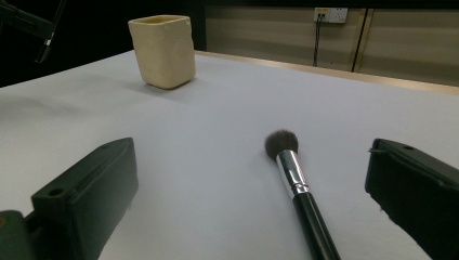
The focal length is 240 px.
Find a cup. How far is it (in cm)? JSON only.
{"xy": [159, 31], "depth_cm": 35.5}
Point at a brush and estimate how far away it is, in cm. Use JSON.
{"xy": [280, 142], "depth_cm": 23.3}
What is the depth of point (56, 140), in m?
0.294
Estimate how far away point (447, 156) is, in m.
0.233
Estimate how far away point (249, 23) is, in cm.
153.8
